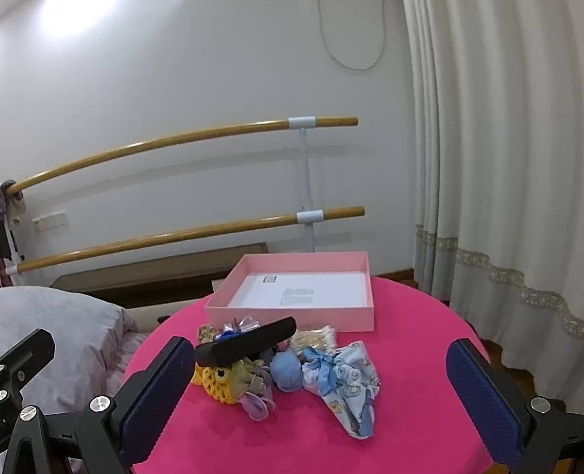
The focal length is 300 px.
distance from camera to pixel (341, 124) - 138.8 cm
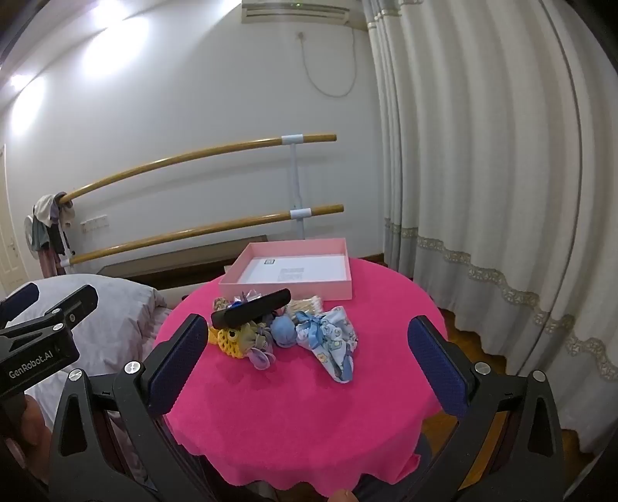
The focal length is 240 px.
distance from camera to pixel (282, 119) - 151.0 cm
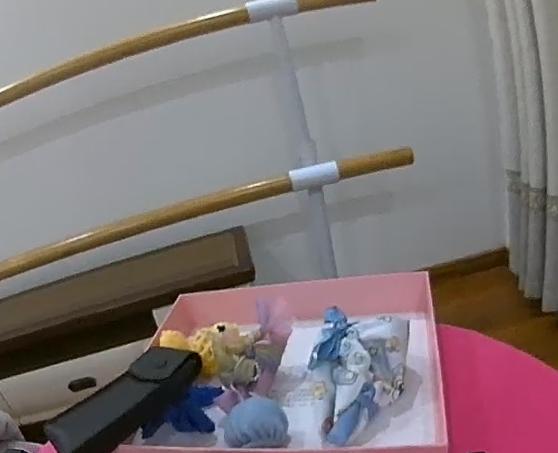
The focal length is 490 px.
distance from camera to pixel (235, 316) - 54.9 cm
